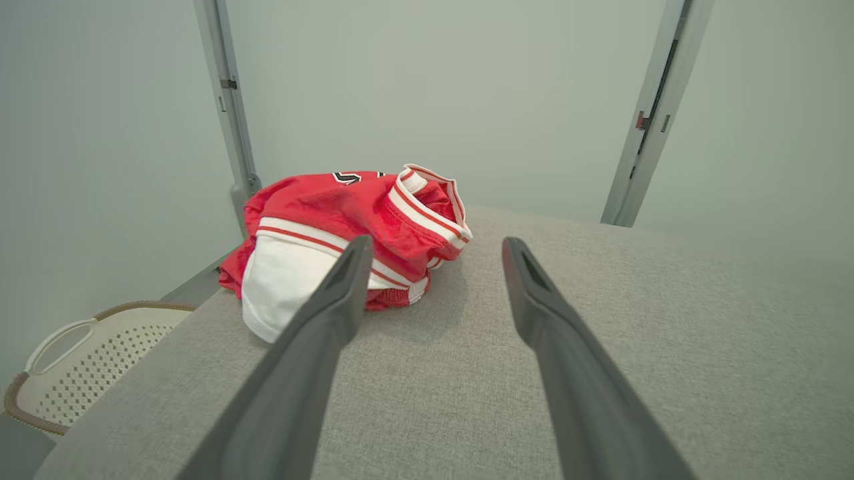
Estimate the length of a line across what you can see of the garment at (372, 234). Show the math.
True size ≈ 26.0 cm
Edges: (220, 276), (464, 209)
Size in pixels = sqrt((464 - 220)^2 + (276 - 209)^2) = 253 px
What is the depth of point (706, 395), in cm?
22.5
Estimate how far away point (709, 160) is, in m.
0.651
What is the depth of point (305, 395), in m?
0.064
